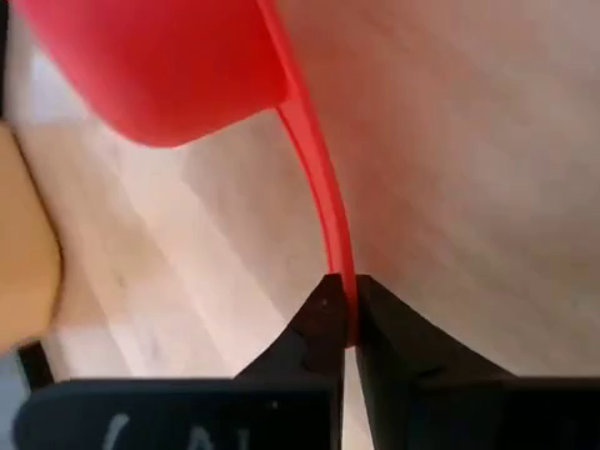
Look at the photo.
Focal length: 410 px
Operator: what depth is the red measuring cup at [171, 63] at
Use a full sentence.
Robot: The scene depth at the red measuring cup at [171, 63] is 92mm.
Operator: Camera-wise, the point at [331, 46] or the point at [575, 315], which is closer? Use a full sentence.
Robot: Comparing how far the point at [331, 46] and the point at [575, 315] are from the camera, the nearer is the point at [575, 315].
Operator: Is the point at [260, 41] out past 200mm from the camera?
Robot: no
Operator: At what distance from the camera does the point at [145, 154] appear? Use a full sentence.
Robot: The camera sees the point at [145, 154] at a depth of 214mm.
